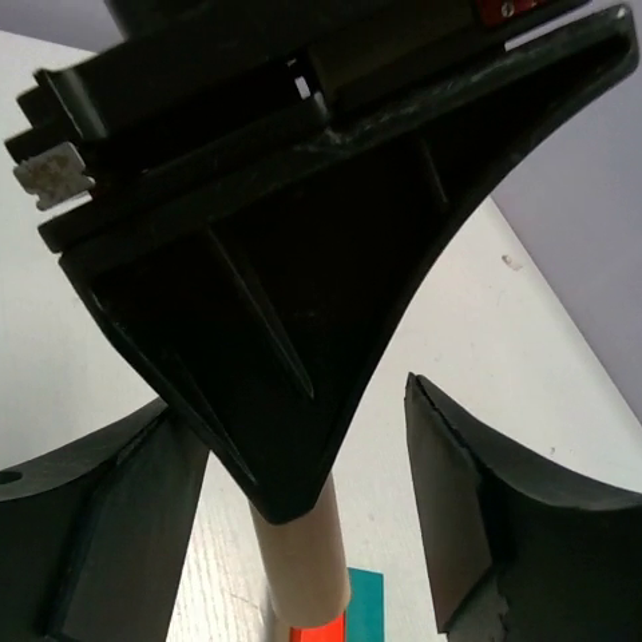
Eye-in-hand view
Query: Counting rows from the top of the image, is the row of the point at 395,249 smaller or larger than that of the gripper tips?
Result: smaller
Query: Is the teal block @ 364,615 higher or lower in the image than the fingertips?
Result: lower
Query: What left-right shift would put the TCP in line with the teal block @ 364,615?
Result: 2.5 centimetres right
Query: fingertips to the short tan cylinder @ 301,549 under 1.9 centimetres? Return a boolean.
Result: false
